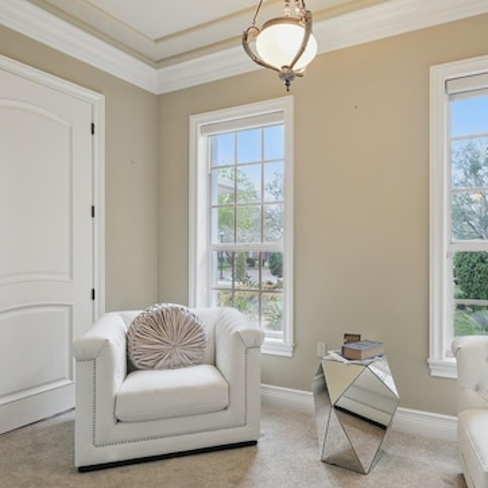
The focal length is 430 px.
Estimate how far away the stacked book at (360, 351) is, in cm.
241.8
